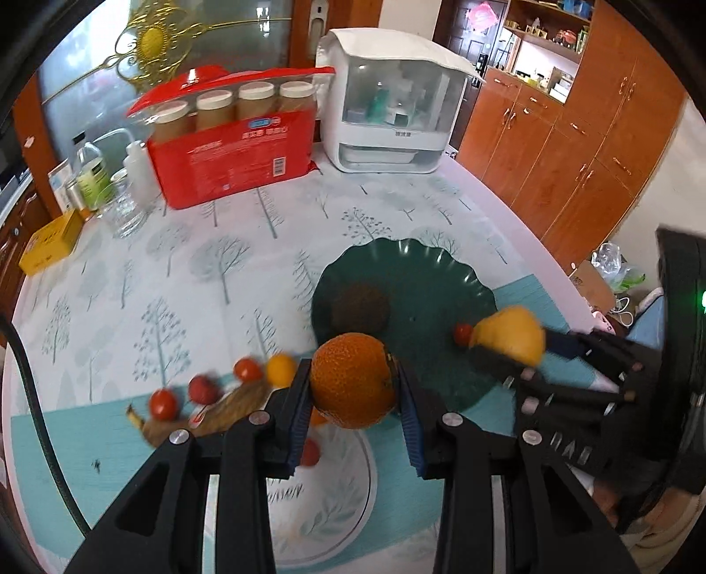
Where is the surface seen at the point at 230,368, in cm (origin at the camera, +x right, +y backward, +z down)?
(-13.1, -26.6, 7.4)

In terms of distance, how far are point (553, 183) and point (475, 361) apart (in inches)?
72.86

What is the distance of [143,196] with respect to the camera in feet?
1.22

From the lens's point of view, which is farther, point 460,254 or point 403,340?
point 460,254

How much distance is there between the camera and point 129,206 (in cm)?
33.4

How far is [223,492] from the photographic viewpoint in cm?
4.7

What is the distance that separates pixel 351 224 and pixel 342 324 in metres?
0.21

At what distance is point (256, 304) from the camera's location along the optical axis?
1.034 ft

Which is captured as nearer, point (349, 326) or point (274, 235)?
point (349, 326)

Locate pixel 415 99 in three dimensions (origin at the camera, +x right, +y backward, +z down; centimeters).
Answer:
(12.1, -40.0, -37.8)

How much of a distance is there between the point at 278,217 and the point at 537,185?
1.82 m

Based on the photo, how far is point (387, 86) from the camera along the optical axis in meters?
0.37

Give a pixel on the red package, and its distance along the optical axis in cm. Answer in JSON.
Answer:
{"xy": [230, 154], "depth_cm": 35.7}

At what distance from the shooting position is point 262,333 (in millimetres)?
296

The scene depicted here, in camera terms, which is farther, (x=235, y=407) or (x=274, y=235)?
(x=274, y=235)

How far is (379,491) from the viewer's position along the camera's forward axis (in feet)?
0.70

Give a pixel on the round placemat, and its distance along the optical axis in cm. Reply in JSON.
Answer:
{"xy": [321, 499], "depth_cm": 20.5}

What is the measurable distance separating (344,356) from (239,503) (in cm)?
6.3

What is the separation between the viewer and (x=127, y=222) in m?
0.34
